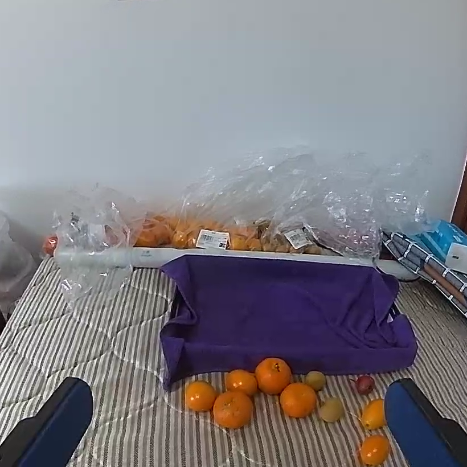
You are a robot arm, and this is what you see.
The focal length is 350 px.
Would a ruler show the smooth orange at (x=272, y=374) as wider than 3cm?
Yes
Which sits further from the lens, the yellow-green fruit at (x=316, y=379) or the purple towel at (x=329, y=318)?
The purple towel
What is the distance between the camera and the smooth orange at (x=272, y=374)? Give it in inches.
14.9in
